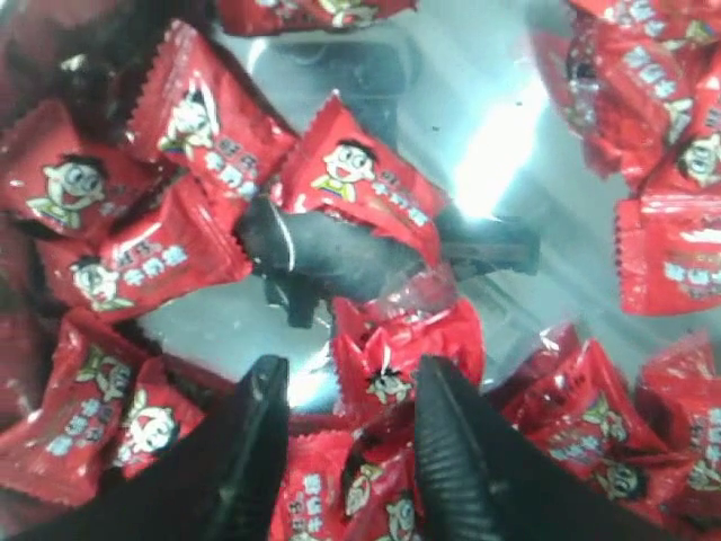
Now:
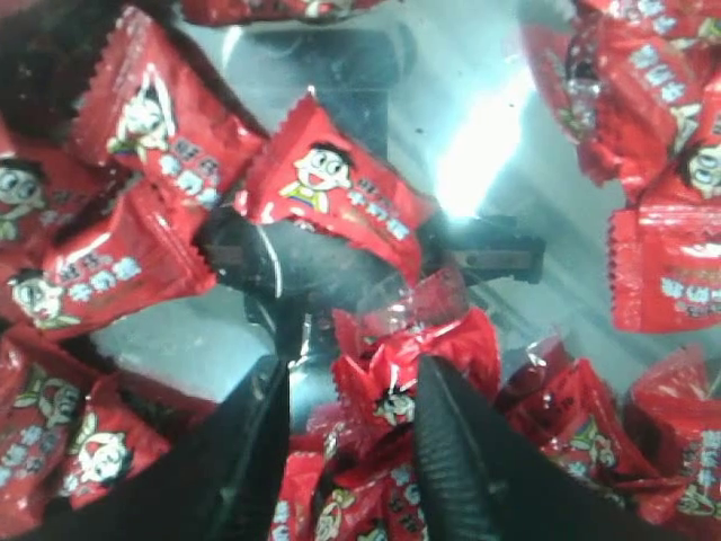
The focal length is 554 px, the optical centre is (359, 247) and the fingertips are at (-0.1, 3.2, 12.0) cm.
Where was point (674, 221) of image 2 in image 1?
[673, 209]
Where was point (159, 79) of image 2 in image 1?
[204, 84]
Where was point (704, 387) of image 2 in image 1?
[711, 369]
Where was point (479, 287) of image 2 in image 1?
[480, 279]
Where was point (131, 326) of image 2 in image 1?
[176, 310]
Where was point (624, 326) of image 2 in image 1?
[631, 309]
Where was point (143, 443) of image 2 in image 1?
[188, 418]
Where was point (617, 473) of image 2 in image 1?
[628, 448]
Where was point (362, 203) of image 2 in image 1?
[385, 193]
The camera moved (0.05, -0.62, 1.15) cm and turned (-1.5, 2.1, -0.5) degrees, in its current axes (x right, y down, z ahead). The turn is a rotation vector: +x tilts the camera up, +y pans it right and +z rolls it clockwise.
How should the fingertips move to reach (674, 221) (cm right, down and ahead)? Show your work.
Match in image 1: (673, 209)
Lens distortion: small
Without the rotation = (673, 209) rotated by (1.5, -2.1, 0.5) degrees = (648, 198)
Disparity in x = 648 - 674 = -26 px
Pixels from centre = 648 - 359 = 289 px
Depth = (focal length × move right - pixels from centre × move ahead) / disparity = (554 × 0.05 - 289 × 1.15) / (-26) = (27.7 - 332.35) / (-26) = -304.65 / (-26) = 11.7 cm
Right of the camera = (x - centre x) × depth / focal length = (674 - 359) × 11.7 / 554 = 6.7 cm
Down from the camera = (y - centre y) × depth / focal length = (221 - 247) × 11.7 / 554 = -0.5 cm
From the fingertips = (right, down, depth) - fingertips = (6.7, -0.5, 11.7) - (-0.1, 3.2, 12.0) = (6.8, -3.7, -0.3) cm
Would the fingertips close on that exact spot? no
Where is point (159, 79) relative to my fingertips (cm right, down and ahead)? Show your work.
Match in image 1: (204, 84)
Lens distortion: small
Without the rotation = (204, 84) rotated by (1.5, -2.1, 0.5) degrees = (182, 65)
Disparity in x = 182 - 159 = 23 px
Pixels from centre = 182 - 359 = -177 px
Depth = (focal length × move right - pixels from centre × move ahead) / disparity = (554 × 0.05 - (-177) × 1.15) / 23 = (27.7 - (-203.55)) / 23 = 231.25 / 23 = 10.1 cm
Right of the camera = (x - centre x) × depth / focal length = (159 - 359) × 10.1 / 554 = -3.6 cm
Down from the camera = (y - centre y) × depth / focal length = (79 - 247) × 10.1 / 554 = -3.1 cm
From the fingertips = (right, down, depth) - fingertips = (-3.6, -3.1, 10.1) - (-0.1, 3.2, 12.0) = (-3.5, -6.3, -1.9) cm
Would the fingertips close on that exact spot? no
